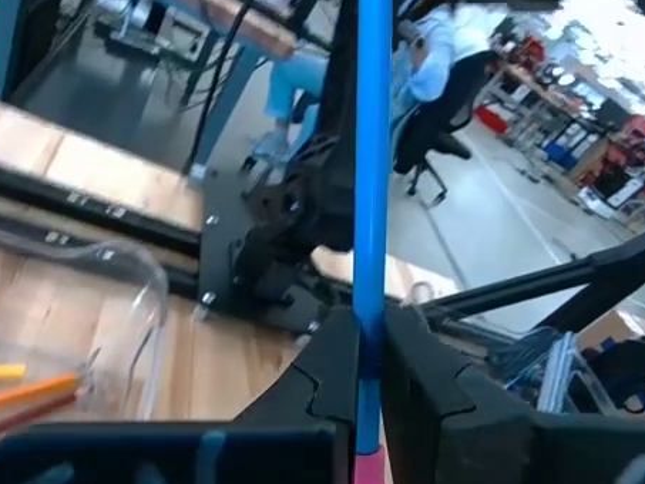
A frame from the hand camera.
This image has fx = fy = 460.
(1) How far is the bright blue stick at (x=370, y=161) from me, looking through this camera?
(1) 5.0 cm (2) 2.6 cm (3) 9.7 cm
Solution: 3
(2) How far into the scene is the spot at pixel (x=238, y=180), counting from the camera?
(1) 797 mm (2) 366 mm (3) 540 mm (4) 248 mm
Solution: 3
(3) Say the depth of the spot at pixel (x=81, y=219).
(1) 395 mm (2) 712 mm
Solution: 1
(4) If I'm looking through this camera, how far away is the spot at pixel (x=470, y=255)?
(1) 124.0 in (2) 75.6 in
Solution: 1
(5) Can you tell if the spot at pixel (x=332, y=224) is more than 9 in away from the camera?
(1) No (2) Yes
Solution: 2
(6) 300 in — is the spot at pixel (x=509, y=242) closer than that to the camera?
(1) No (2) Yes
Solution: 2
